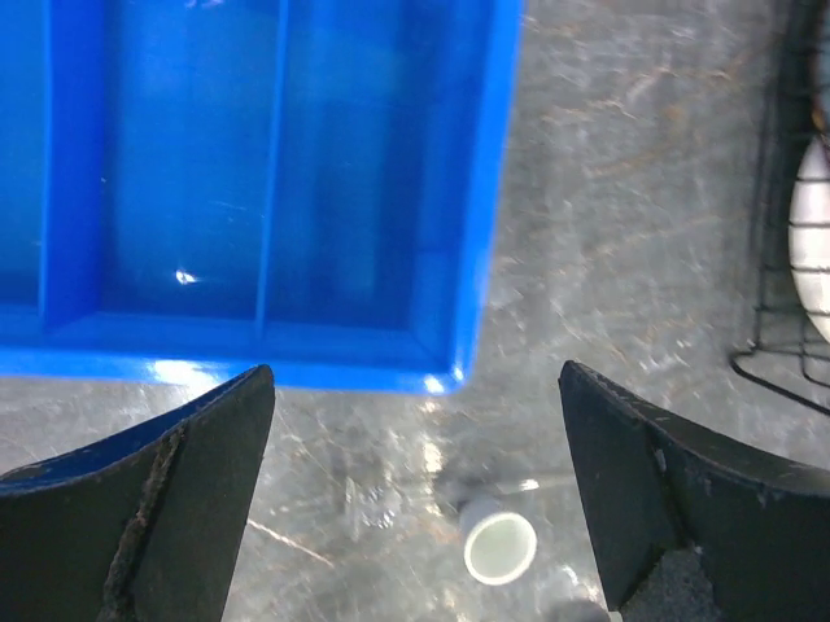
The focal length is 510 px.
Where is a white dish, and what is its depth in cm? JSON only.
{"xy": [811, 193], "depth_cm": 31.0}
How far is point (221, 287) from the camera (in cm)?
26.8
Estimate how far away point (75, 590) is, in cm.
6.6
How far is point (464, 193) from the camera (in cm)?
21.8
